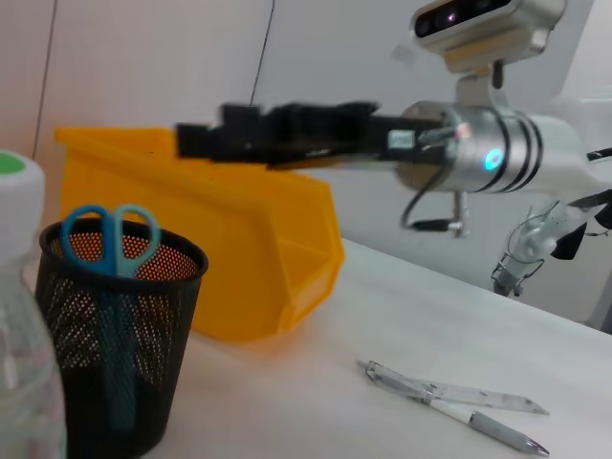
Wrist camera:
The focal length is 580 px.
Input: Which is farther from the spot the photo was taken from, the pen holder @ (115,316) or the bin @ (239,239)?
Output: The bin sits farther back.
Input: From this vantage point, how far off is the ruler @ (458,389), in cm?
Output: Looks like 47.4 cm.
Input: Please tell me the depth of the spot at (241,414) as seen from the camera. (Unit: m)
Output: I'd say 0.368 m.
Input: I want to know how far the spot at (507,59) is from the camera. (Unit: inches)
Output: About 12.8 in from the camera.
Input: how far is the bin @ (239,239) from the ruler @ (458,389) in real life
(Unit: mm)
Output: Just about 220 mm.
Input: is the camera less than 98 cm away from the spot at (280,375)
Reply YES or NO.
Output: YES.
